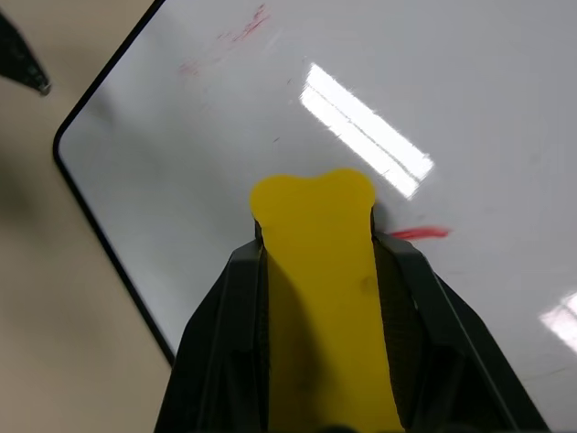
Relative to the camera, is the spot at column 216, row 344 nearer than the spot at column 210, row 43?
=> Yes.
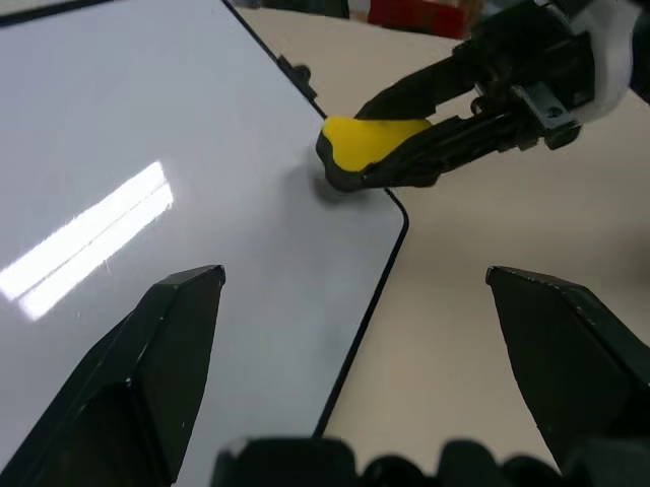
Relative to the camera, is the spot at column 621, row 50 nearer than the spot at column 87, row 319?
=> No.
